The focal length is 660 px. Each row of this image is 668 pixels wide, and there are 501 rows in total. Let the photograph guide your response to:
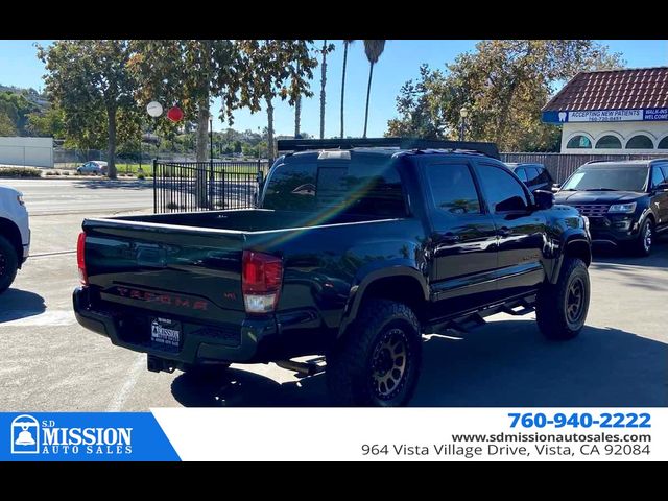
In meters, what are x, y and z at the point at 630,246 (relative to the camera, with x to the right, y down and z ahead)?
(5.71, -0.07, 12.73)

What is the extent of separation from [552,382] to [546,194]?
2.02 m

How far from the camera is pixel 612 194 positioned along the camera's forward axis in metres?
13.0

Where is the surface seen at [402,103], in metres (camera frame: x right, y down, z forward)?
(5.47, -11.73, 52.94)

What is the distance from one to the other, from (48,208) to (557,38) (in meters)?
17.8

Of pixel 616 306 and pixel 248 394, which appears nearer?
pixel 248 394

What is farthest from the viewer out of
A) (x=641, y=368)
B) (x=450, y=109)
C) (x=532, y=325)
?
(x=450, y=109)

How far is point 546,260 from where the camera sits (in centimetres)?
672

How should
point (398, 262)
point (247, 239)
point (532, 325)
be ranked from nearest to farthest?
1. point (247, 239)
2. point (398, 262)
3. point (532, 325)

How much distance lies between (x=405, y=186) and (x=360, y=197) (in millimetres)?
456

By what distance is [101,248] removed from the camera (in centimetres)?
478

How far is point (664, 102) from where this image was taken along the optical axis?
2250 centimetres

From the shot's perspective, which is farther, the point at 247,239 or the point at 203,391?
the point at 203,391

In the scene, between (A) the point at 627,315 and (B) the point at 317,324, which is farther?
(A) the point at 627,315

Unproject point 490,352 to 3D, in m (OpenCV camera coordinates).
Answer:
(1.55, 1.01, 6.59)

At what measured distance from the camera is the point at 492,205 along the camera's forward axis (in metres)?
6.06

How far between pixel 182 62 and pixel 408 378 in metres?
19.6

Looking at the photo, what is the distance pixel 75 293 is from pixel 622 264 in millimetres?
10243

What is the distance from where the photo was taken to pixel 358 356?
4.43 m

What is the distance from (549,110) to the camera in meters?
24.8

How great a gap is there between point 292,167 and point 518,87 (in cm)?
3121

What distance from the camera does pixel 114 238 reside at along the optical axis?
4676 millimetres

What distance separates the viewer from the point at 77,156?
60.4 meters
